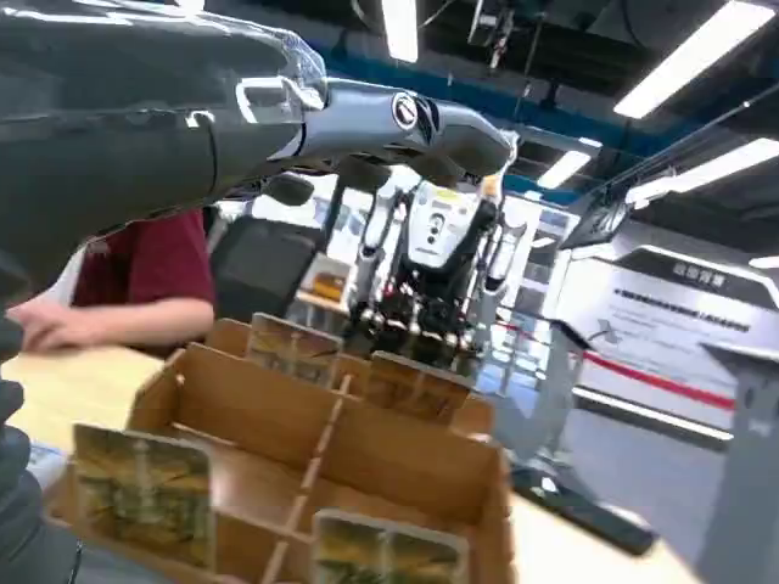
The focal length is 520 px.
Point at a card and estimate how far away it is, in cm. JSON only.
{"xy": [144, 505], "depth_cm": 19.3}
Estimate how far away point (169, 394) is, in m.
0.280
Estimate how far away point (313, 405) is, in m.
0.288
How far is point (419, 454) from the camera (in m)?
0.287
